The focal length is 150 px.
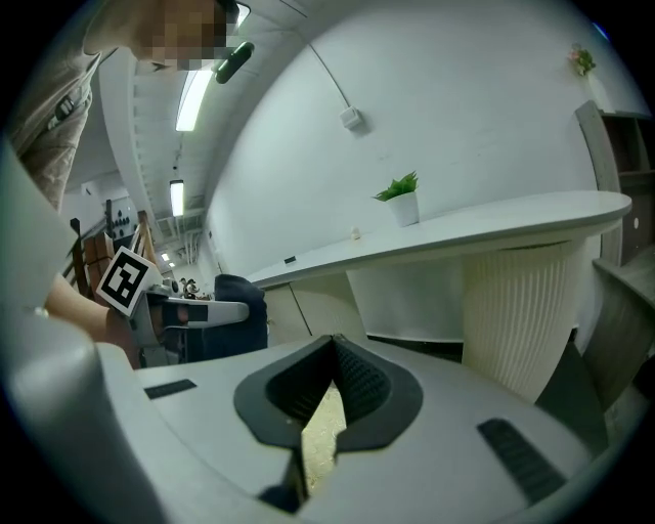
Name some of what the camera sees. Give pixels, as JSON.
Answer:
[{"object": "seat", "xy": [323, 435]}]

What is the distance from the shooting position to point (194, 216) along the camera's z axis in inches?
104.46

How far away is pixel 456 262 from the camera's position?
565 millimetres

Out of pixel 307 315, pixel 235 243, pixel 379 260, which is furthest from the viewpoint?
pixel 235 243

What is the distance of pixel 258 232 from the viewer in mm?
1375

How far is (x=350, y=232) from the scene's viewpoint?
2.684 feet

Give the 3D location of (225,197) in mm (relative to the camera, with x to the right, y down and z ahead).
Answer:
(-1368, -801, 1655)

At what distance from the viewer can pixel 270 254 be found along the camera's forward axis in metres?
1.357

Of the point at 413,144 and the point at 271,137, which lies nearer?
the point at 413,144

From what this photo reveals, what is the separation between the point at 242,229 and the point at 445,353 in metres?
2.092

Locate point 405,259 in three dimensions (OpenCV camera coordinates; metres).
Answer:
(0.099, -0.001, 0.202)

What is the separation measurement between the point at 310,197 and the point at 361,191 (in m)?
0.336

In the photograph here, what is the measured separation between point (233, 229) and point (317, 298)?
179.4cm

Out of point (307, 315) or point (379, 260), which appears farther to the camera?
point (307, 315)

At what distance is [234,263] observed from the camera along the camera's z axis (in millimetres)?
2040

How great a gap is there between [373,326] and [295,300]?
26.36 inches

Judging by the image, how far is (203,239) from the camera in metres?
3.118

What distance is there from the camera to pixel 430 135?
0.454m
